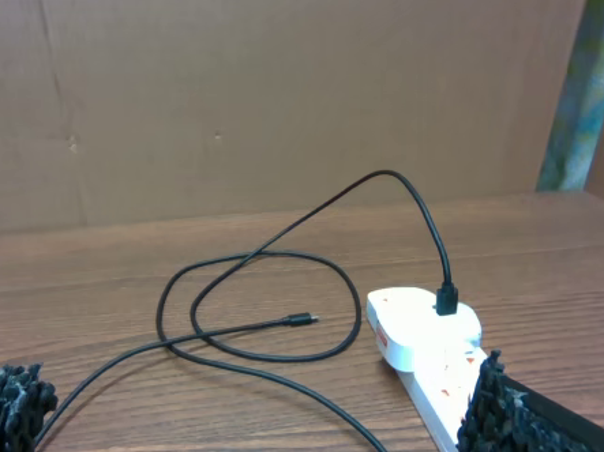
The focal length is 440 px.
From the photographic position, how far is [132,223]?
1.954 ft

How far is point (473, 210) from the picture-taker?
2.085 feet

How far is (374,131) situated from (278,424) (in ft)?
1.40

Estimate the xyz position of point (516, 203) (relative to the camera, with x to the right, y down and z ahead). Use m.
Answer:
(0.300, -0.032, 0.655)

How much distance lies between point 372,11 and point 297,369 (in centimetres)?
43.7

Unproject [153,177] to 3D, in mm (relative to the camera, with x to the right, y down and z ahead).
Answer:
(-203, -66, 587)

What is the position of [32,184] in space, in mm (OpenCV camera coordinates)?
(-363, -56, 560)

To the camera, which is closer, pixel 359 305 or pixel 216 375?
pixel 216 375

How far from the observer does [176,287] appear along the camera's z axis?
1.489 feet

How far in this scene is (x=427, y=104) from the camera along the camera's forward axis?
614 millimetres

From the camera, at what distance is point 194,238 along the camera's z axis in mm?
556

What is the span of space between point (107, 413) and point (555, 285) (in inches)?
16.85

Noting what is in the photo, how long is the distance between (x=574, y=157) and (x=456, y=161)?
0.18m

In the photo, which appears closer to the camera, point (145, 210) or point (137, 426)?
point (137, 426)

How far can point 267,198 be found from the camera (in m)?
0.63

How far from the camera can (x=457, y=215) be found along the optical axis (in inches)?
24.26

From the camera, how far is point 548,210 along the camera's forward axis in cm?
63.4

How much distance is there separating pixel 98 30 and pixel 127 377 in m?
0.41

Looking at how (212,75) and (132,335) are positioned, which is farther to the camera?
(212,75)

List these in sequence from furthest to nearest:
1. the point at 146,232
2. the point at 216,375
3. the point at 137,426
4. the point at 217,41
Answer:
1. the point at 146,232
2. the point at 217,41
3. the point at 216,375
4. the point at 137,426

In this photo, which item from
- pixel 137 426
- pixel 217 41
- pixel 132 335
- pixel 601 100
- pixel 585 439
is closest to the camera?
pixel 585 439

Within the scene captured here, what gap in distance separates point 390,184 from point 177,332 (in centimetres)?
38.5

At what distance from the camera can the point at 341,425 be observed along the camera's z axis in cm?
30.4
